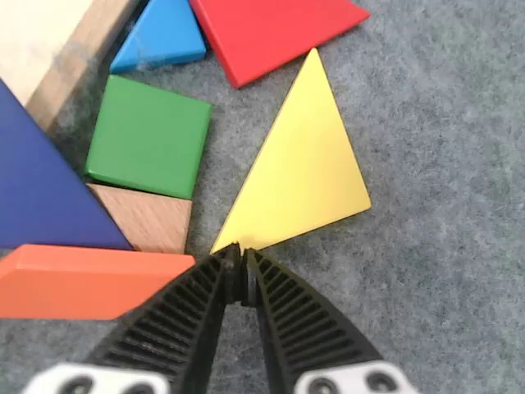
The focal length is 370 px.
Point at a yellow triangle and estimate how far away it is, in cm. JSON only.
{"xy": [300, 169], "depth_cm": 14.2}
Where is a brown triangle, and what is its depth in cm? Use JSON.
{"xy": [155, 222], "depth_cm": 12.5}
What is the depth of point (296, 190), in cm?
14.1
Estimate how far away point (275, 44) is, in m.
0.14
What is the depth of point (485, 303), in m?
0.17
